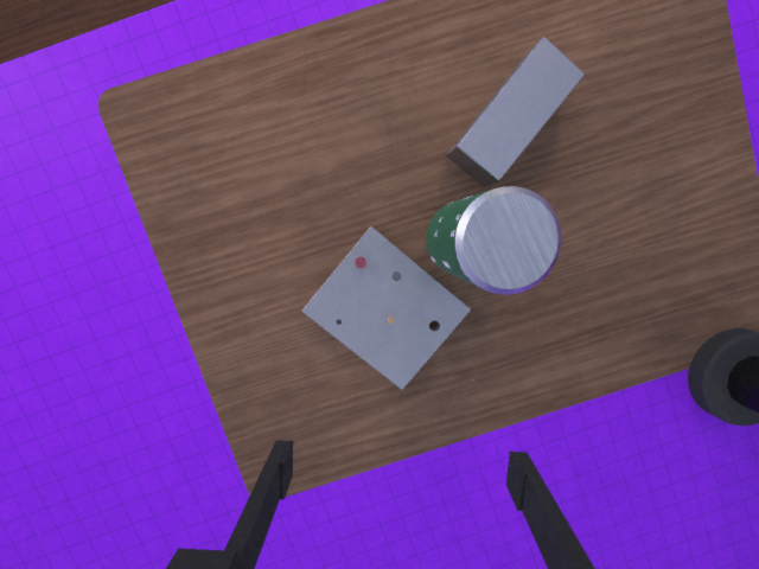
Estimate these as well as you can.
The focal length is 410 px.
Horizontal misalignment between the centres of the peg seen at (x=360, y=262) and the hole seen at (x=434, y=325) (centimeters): 8.7 cm
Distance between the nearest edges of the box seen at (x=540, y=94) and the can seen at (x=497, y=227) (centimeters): 1.5 cm
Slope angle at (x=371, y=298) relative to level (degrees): 0 deg
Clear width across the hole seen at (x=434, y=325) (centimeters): 1.0 cm
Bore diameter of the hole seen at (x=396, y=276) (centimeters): 0.8 cm
